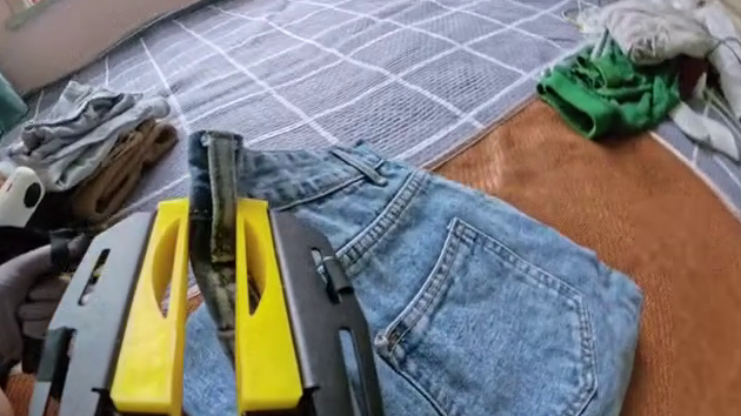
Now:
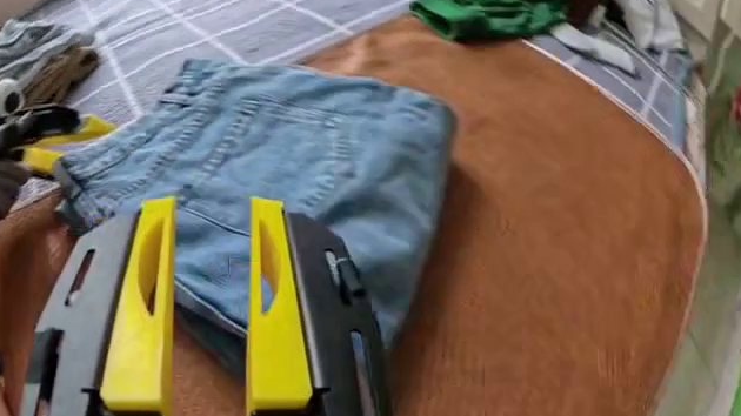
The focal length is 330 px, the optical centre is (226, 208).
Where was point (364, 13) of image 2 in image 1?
[486, 95]
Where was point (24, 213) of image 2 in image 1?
hidden
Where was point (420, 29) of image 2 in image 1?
[553, 121]
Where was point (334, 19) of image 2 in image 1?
[454, 102]
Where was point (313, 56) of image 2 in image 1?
[446, 160]
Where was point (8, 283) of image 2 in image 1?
out of view
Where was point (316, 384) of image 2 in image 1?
on the gripper
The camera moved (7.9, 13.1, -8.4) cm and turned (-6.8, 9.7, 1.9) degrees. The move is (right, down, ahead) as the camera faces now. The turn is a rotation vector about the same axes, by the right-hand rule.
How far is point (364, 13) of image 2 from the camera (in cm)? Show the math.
In image 1: (486, 95)
Lens distortion: too large to triangulate
Depth by eye ≈ 56.5 cm
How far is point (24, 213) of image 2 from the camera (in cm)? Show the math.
In image 1: hidden, so can't triangulate
Depth by eye ≈ 44.9 cm
